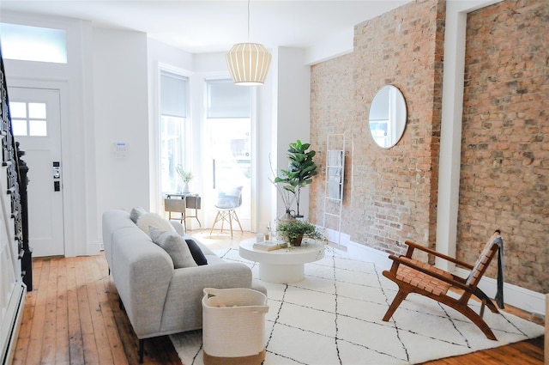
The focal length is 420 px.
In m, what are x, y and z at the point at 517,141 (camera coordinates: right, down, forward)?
(2.14, -0.36, 3.67)

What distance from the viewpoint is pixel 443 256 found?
3607 millimetres

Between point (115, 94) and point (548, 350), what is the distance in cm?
542

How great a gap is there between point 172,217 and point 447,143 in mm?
4355

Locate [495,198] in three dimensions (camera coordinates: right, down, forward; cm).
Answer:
(206, 15, 388)

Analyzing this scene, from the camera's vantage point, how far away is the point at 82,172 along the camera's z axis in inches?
207

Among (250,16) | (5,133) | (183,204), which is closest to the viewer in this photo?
(5,133)

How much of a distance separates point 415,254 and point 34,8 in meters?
5.09

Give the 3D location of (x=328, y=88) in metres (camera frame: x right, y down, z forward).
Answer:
(0.82, -1.44, 6.39)

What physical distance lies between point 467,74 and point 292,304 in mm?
2808

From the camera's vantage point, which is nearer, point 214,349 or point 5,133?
point 214,349

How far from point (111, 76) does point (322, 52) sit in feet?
9.99

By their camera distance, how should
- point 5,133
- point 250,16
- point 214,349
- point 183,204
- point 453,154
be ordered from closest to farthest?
point 214,349, point 5,133, point 453,154, point 250,16, point 183,204

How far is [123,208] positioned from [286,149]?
260 centimetres

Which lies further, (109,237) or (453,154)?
(453,154)

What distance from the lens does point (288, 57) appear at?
21.6 ft

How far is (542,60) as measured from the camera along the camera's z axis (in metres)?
3.46

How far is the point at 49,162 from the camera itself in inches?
202

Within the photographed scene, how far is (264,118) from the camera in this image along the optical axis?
6891 millimetres

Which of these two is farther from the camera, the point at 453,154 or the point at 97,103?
the point at 97,103

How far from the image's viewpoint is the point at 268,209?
6973mm

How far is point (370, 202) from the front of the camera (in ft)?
17.2

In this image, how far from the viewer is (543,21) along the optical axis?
135 inches
